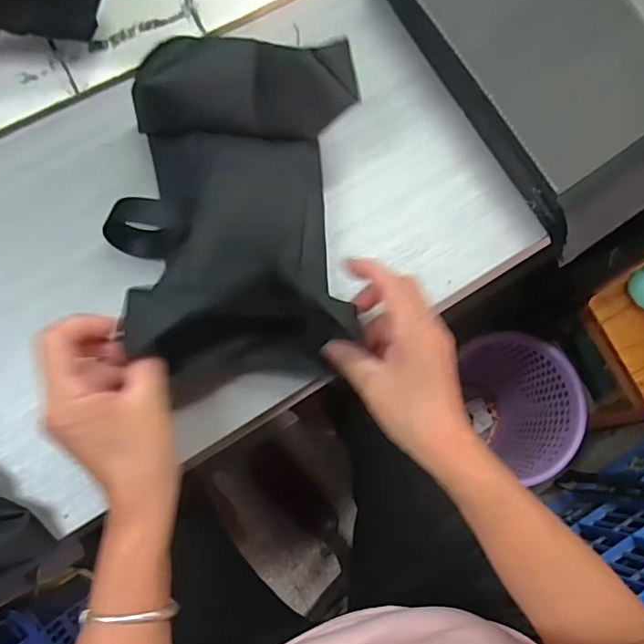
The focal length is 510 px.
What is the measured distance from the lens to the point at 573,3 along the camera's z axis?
0.477 metres

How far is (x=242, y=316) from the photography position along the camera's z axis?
1.179ft

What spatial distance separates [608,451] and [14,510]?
1139 millimetres

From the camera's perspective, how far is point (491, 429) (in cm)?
111.4

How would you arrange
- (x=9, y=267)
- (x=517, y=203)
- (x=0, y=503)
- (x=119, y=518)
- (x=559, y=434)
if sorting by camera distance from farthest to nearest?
(x=559, y=434) > (x=517, y=203) > (x=9, y=267) > (x=0, y=503) > (x=119, y=518)

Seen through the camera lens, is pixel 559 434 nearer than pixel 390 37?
No

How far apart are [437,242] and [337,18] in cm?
20.9

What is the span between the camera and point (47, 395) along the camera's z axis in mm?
296

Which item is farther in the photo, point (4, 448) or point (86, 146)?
point (86, 146)

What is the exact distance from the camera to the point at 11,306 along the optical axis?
0.421 m

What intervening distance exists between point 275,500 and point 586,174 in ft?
2.662

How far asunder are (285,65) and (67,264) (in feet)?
0.742

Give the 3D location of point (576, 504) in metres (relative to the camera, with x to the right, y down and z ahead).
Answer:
(0.497, 0.365, 0.943)

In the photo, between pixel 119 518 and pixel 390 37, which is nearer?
pixel 119 518

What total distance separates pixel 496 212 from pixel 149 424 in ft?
1.123

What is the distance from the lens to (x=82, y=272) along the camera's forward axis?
0.437 meters

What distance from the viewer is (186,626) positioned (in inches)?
19.86

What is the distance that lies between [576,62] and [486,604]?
468 mm

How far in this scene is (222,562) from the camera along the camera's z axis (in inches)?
21.15

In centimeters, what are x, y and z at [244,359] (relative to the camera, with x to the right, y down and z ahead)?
(-5.7, 3.3, 38.2)

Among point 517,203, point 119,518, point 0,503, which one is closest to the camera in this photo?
point 119,518

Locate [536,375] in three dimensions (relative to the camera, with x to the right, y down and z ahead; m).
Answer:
(0.412, 0.115, 0.976)

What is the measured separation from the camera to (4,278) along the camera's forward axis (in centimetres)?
42.3
